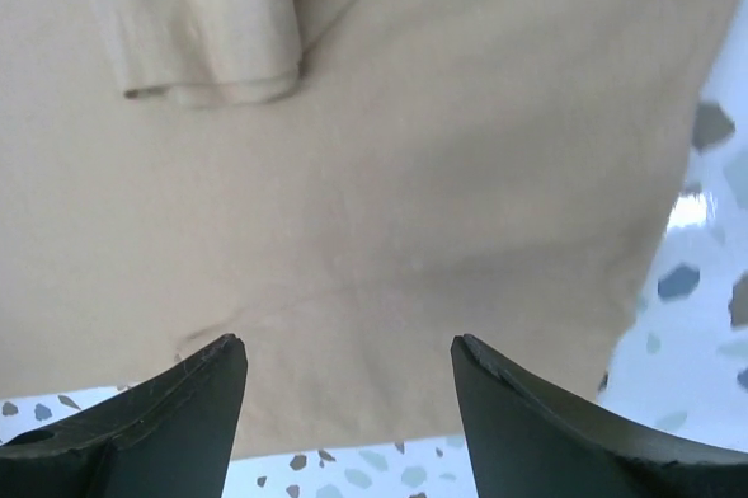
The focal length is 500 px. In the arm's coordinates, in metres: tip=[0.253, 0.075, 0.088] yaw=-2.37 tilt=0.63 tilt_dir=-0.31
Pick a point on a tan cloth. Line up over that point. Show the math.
Tan cloth: at (466, 169)
Where the gripper would land: (407, 272)
Gap right in the picture ~ 0.022 m
Gap up in the picture ~ 0.046 m
Picture right, in the arm's axes = (cos(yaw), sin(yaw)) = (cos(-2.37), sin(-2.37)) = (-0.717, -0.697)
Picture up, in the arm's axes = (-sin(yaw), cos(yaw)) = (0.697, -0.717)
Move = gap right * picture right + gap up * picture up = 0.022 * (-0.717, -0.697) + 0.046 * (0.697, -0.717) = (0.016, -0.048) m
Goal = tip + move = (0.253, 0.075) + (0.016, -0.048) = (0.269, 0.027) m
Distance to move = sqrt(0.016**2 + (-0.048)**2) = 0.051 m
Lined up already (within 0.02 m)? 0.051 >= 0.02, so no
